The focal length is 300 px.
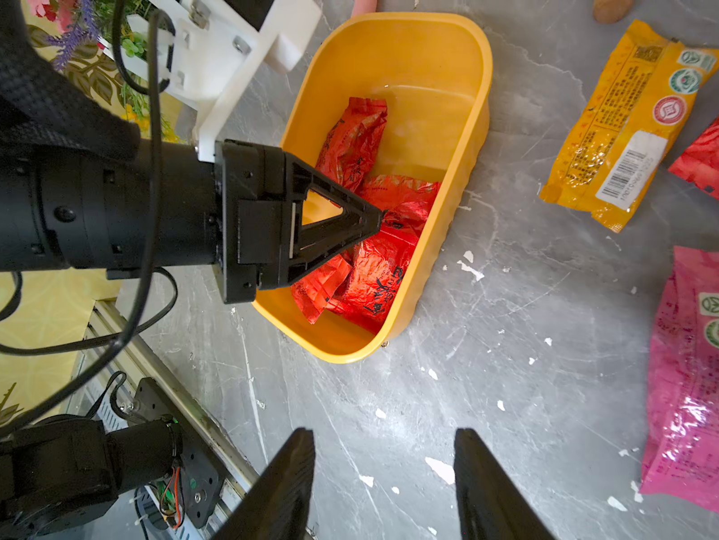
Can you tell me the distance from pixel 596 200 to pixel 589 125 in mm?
44

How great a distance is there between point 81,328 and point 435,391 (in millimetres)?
646

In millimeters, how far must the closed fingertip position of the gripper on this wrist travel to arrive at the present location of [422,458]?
179

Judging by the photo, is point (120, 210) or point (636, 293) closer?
point (120, 210)

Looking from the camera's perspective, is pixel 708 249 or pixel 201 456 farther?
pixel 201 456

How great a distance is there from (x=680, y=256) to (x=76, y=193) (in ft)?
0.960

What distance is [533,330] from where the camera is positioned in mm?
213

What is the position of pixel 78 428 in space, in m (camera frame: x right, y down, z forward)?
(-0.277, 0.146, 0.317)

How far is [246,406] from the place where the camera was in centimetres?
35.0

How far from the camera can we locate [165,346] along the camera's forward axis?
0.445m

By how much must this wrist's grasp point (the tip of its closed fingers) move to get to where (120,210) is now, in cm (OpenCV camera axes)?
(-10.5, -7.4, 3.7)

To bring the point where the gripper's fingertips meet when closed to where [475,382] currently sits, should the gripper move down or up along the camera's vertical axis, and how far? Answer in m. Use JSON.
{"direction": "down", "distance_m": 0.030}

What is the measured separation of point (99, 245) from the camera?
0.433 feet

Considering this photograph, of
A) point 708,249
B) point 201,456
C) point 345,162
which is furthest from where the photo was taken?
point 201,456

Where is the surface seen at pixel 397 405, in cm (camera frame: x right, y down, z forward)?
(3.3, 10.9, 25.9)

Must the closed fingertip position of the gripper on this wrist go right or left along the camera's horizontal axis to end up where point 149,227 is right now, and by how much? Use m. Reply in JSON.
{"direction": "left", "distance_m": 0.095}

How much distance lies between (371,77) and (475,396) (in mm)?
282

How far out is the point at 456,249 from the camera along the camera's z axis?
0.249m

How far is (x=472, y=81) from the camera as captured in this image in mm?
236

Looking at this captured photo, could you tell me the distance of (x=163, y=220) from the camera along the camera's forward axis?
13.9 centimetres

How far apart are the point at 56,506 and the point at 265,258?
32.7 centimetres

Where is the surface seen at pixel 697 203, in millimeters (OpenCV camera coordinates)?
(211, -39, 175)

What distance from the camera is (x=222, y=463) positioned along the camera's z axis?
13.95 inches

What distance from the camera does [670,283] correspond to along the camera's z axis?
0.530ft

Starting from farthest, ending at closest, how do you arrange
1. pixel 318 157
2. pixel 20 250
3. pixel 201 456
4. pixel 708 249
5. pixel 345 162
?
1. pixel 201 456
2. pixel 318 157
3. pixel 345 162
4. pixel 708 249
5. pixel 20 250

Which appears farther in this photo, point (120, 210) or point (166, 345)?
point (166, 345)

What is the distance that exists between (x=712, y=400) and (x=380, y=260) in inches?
7.61
